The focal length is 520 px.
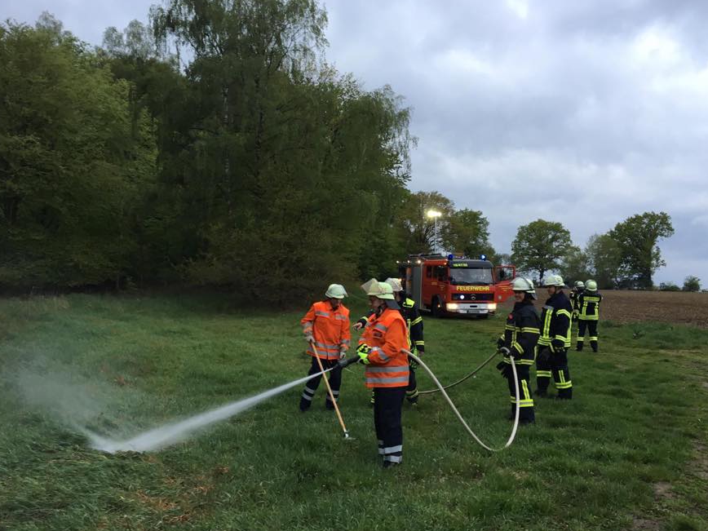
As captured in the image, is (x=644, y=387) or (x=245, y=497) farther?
(x=644, y=387)

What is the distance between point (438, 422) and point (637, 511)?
9.90ft

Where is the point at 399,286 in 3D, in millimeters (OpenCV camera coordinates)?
(682, 320, 7767)

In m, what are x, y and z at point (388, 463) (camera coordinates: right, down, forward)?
(0.36, 2.04, 5.30)

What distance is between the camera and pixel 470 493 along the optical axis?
455 centimetres

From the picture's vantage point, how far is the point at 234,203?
78.8 ft

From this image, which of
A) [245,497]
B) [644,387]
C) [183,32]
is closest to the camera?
[245,497]

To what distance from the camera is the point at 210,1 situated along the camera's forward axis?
926 inches

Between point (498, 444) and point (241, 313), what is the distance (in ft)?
56.7

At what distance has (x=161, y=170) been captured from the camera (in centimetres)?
2402

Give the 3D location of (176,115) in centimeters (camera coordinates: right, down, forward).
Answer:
(-786, -665, 2311)

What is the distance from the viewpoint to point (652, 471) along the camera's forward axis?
517 centimetres

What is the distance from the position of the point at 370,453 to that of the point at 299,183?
18.3m

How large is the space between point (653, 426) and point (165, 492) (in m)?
6.21

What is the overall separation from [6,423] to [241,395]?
11.0 ft

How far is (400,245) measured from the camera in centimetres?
4206

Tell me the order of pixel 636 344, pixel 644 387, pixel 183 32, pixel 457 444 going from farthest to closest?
pixel 183 32
pixel 636 344
pixel 644 387
pixel 457 444

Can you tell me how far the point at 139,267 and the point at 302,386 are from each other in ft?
76.4

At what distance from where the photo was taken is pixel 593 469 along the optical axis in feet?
17.2

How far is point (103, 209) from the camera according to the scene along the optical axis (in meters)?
25.7

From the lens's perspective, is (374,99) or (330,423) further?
(374,99)

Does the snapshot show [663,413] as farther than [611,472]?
Yes

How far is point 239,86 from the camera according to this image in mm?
22509
